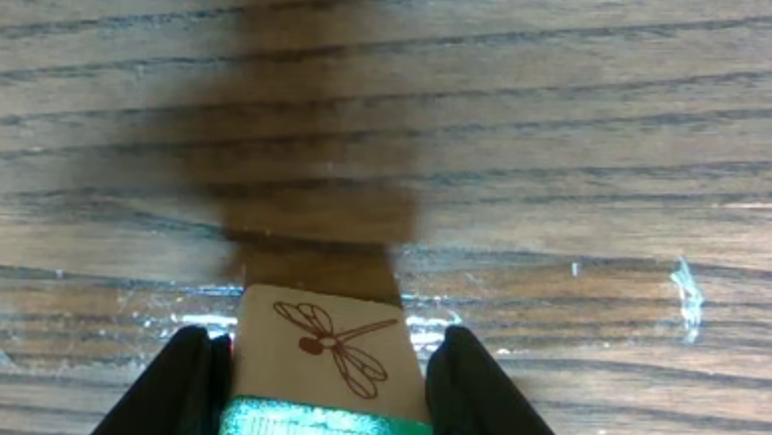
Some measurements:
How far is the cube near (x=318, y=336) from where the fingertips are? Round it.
0.01 m

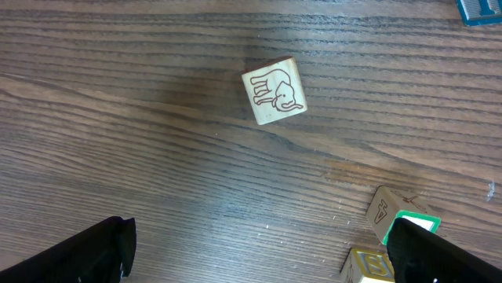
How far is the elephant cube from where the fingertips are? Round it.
0.08 m

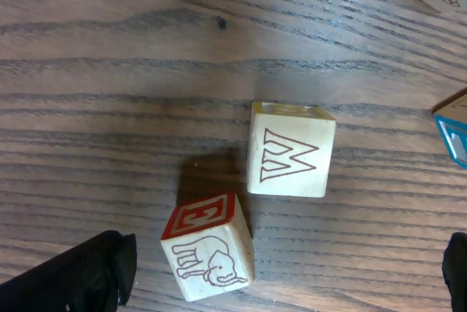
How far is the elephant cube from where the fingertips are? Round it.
0.04 m

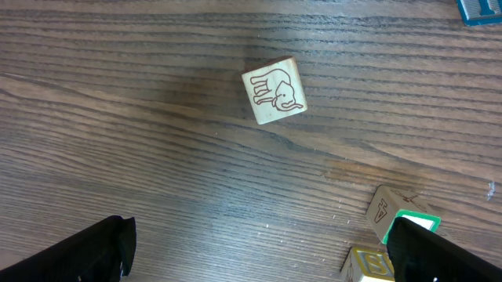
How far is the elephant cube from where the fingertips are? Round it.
0.08 m

